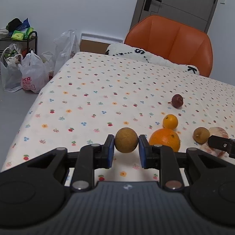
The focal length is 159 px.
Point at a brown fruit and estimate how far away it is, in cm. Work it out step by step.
Pixel: (126, 140)
Opposite edges: (126, 127), (126, 153)
Size in the image = 153 - 127 = 26 px
True size ≈ 2.5 cm
Depth = focal length × true size / size in the image = 159 × 2.5 / 26 = 15.3 cm
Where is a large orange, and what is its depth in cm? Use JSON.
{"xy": [164, 140], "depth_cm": 17.8}
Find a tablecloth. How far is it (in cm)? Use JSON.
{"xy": [107, 95], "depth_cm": 28.6}
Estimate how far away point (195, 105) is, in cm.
33.7
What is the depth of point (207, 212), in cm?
4.0
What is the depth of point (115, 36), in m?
1.563
